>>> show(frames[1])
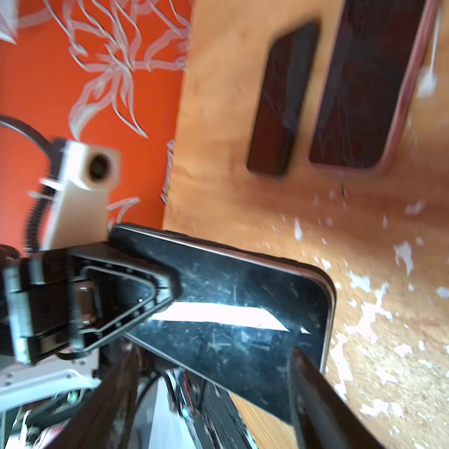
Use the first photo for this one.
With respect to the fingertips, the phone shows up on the right side of the frame.
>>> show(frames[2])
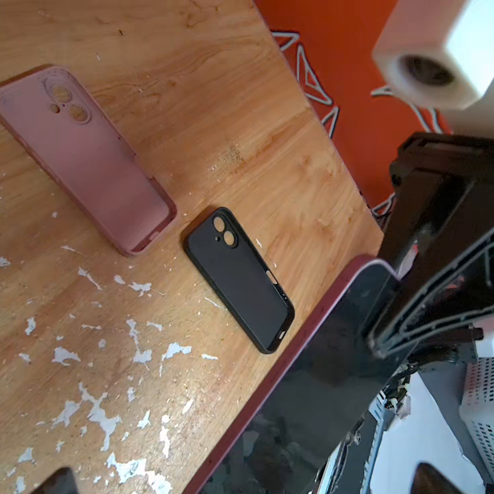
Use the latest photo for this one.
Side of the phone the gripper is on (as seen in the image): right
